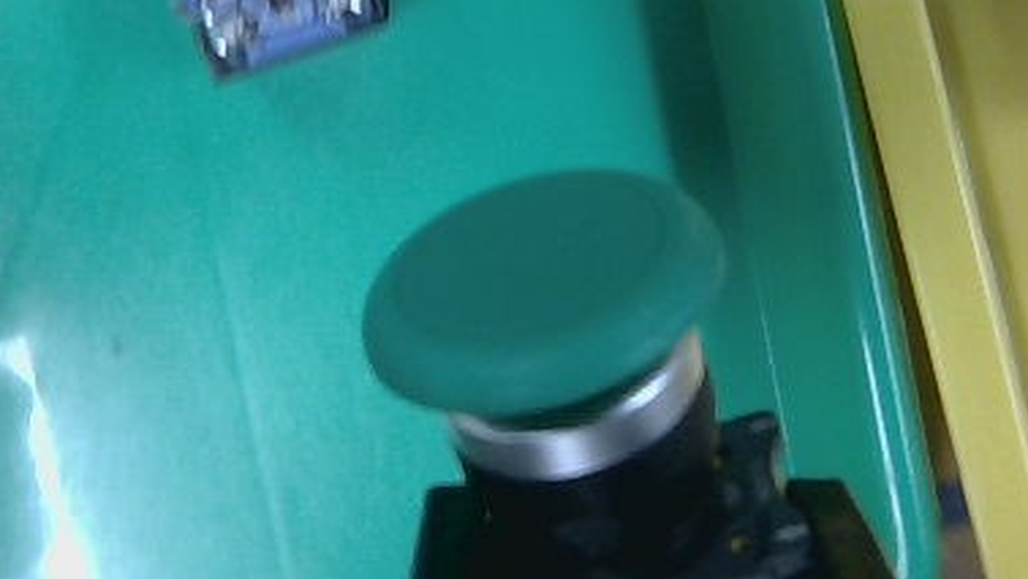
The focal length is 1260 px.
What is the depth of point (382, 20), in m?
0.23
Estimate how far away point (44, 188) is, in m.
0.25
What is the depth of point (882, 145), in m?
0.23
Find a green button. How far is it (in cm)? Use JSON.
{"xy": [539, 294], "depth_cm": 13.7}
